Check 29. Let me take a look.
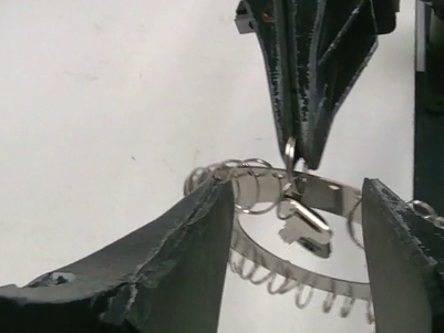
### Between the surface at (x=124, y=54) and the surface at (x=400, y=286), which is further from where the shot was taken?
the surface at (x=124, y=54)

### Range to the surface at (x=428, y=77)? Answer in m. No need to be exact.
0.49 m

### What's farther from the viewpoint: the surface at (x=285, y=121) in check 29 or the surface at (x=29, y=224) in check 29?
the surface at (x=29, y=224) in check 29

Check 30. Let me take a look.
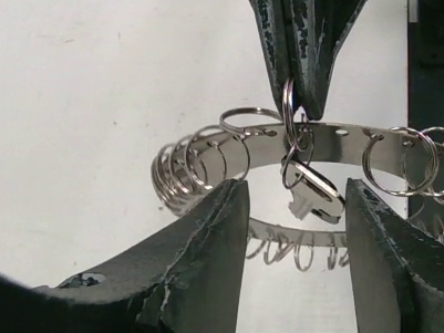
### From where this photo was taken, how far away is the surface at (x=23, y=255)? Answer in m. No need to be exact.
0.47 m

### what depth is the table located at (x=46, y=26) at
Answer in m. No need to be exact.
0.60 m

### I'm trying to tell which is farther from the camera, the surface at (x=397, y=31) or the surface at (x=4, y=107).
the surface at (x=4, y=107)

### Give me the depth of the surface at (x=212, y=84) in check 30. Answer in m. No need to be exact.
0.50 m

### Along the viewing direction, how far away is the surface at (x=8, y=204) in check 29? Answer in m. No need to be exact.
0.55 m

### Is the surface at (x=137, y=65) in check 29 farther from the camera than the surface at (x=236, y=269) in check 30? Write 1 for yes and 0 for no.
1

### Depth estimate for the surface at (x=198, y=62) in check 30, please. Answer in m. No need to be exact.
0.52 m

